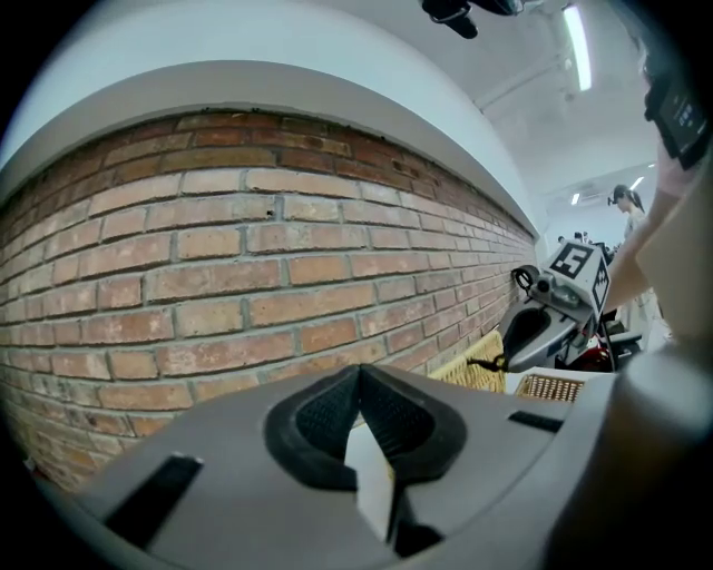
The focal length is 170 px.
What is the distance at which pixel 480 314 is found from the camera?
0.577 m

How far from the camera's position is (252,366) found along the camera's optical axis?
225mm

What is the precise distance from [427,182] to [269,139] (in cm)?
47.5

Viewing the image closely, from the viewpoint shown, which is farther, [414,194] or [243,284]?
[414,194]

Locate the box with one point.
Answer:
(552, 386)

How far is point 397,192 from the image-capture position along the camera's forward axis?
412 millimetres

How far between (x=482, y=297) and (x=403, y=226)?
0.486 m

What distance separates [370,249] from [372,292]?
0.090 m

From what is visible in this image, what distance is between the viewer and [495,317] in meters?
0.659

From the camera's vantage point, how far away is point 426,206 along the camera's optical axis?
466mm

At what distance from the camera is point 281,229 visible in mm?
269

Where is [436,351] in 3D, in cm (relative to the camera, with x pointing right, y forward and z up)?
(21.9, 42.4, -18.8)

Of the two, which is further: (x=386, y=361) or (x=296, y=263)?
(x=386, y=361)

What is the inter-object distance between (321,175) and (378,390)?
0.376 metres

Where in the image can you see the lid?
[479,369]

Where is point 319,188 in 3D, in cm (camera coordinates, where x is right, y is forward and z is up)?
(-7.6, 30.8, 19.2)

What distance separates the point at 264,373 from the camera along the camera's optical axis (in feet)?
0.763

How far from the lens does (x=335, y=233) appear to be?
0.317 metres
